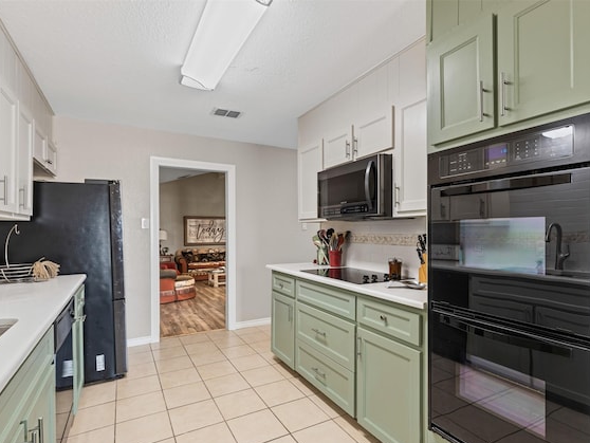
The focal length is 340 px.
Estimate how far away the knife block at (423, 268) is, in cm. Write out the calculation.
Endpoints: (423, 252), (422, 284)
True size ≈ 19.5 cm
Size in the image = √((423 − 422)² + (284 − 252)²) = 32 px
Distance = focal length × true size / size in the image = 340 × 19.5 / 32 = 207.2 cm
